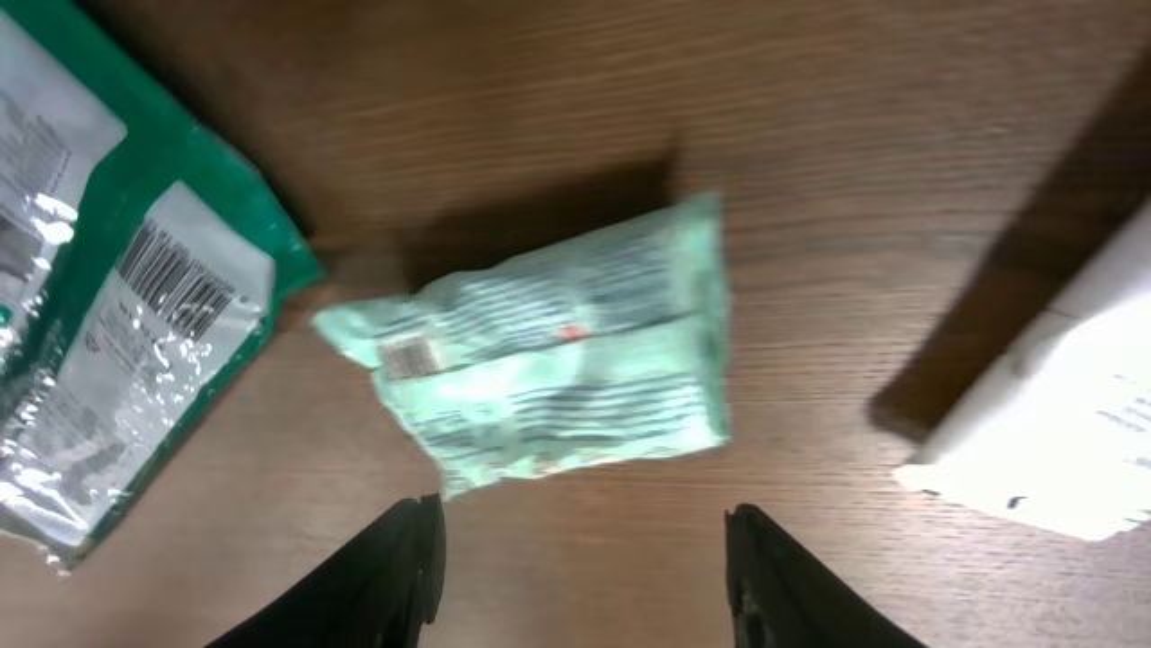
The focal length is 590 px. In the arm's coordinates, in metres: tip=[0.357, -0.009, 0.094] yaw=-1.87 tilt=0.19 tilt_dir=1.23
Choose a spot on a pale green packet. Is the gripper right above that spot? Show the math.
Pale green packet: at (545, 362)
Where the gripper would land: (617, 358)
Gap right in the image ≈ -0.019 m
Gap up in the image ≈ -0.005 m
Image right, in the arm's axes = (cos(yaw), sin(yaw)) = (cos(-1.87), sin(-1.87)) = (-0.295, -0.956)
Image up, in the arm's axes = (-sin(yaw), cos(yaw)) = (0.956, -0.295)
Move = gap right × image right + gap up × image up = -0.019 × (-0.295, -0.956) + (-0.005) × (0.956, -0.295) = (0.001, 0.020) m
New position = tip + move = (0.357, -0.009) + (0.001, 0.020) = (0.358, 0.011) m
Distance to move = √(0.001² + 0.020²) = 0.02002 m
Lined up (within 0.02 m)? 0.02002 ≥ 0.02, so no
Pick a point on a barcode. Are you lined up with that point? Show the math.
Barcode: at (169, 279)
Where the gripper would land: (617, 358)
Gap right in the image ≈ -0.160 m
Gap up in the image ≈ 0.000 m
Image right, in the arm's axes = (cos(yaw), sin(yaw)) = (cos(-1.87), sin(-1.87)) = (-0.295, -0.956)
Image up, in the arm's axes = (-sin(yaw), cos(yaw)) = (0.956, -0.295)
Move = gap right × image right + gap up × image up = -0.160 × (-0.295, -0.956) + 0.000 × (0.956, -0.295) = (0.047, 0.153) m
New position = tip + move = (0.357, -0.009) + (0.047, 0.153) = (0.404, 0.144) m
Distance to move = √(0.047² + 0.153²) = 0.160 m
Lined up (within 0.02 m)? 0.160 ≥ 0.02, so no
